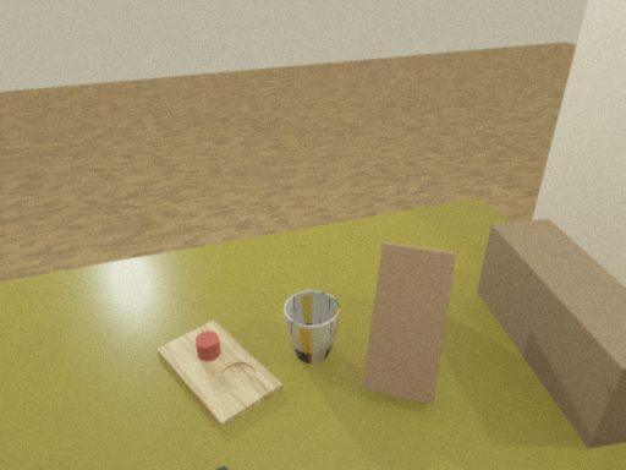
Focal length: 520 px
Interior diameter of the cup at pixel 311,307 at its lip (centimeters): 5.4
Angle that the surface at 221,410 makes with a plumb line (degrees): 89
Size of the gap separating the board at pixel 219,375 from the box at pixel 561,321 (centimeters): 25.8
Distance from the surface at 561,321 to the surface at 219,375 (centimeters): 33.4
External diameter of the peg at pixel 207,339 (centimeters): 2.4
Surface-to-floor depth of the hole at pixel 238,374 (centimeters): 0.4
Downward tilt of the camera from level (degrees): 32
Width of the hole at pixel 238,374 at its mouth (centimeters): 3.6
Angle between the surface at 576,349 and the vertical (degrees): 0
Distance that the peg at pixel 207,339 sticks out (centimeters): 2.0
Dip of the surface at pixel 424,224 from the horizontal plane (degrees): 0
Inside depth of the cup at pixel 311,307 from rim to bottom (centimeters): 5.6
